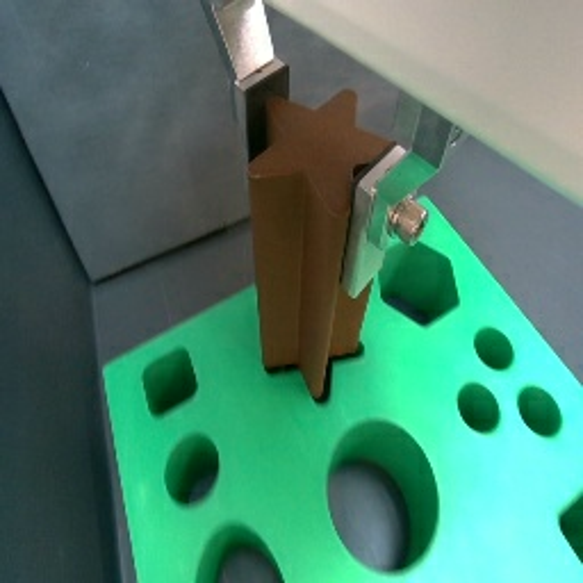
Estimate the distance from the camera to the point at <326, 563>.
[A] 34 millimeters [B] 16 millimeters [C] 73 millimeters [D] 154 millimeters
D
Estimate the distance from the camera to the point at <167, 474>.
[A] 84 millimeters [B] 177 millimeters
B
Estimate the distance from the camera to the point at <294, 290>.
[A] 629 millimeters [B] 314 millimeters [C] 157 millimeters
C
Estimate the distance from the camera to the point at <244, 467>.
[A] 173 millimeters [B] 82 millimeters
A
Estimate the distance from the camera to the point at <74, 96>.
[A] 555 millimeters [B] 262 millimeters
B
Estimate the distance from the camera to the point at <126, 247>.
[A] 147 millimeters [B] 286 millimeters [C] 76 millimeters [D] 555 millimeters
B
Distance of the point at <527, 549> from the lens?
[A] 326 millimeters [B] 155 millimeters
B
